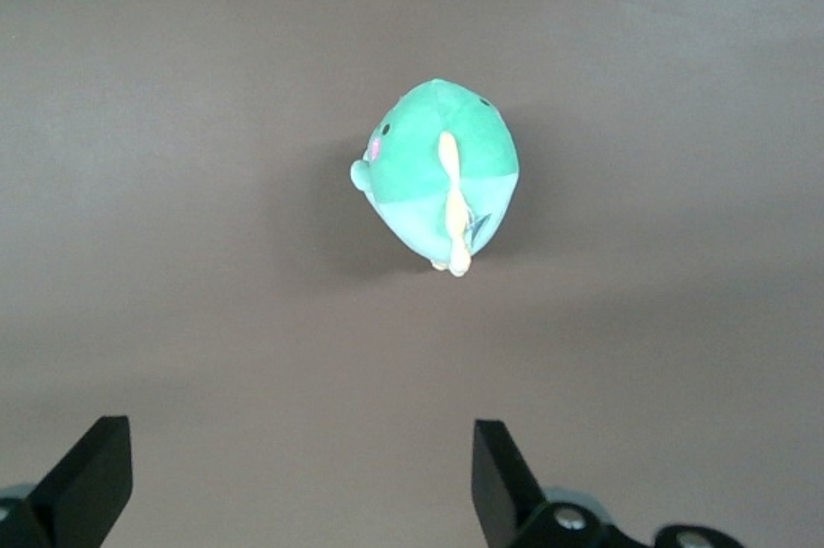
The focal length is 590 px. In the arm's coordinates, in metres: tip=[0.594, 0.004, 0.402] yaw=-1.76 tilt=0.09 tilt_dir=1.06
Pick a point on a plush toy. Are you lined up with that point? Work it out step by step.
Plush toy: pixel (437, 173)
Going straight down, the gripper lands at: (364, 246)
Offset right in the image ≈ 0.055 m
Offset up in the image ≈ 0.071 m
Image right, in the arm's axes = (cos(yaw), sin(yaw)) = (cos(-1.76), sin(-1.76)) = (-0.188, -0.982)
Image up, in the arm's axes = (-sin(yaw), cos(yaw)) = (0.982, -0.188)
Move = offset right × image right + offset up × image up = 0.055 × (-0.188, -0.982) + 0.071 × (0.982, -0.188) = (0.059, -0.067) m
Target = tip + move = (0.594, 0.004) + (0.059, -0.067) = (0.653, -0.063) m
Length of the move = √(0.059² + (-0.067)²) = 0.089 m
Lined up (within 0.02 m)? 0.089 ≥ 0.02, so no
